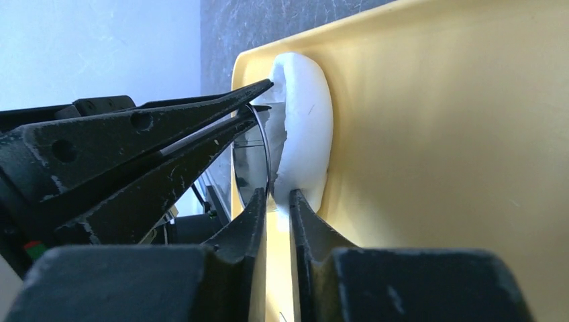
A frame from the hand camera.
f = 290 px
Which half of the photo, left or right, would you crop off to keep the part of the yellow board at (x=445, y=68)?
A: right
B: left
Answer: B
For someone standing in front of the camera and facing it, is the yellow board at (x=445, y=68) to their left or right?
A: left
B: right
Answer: A
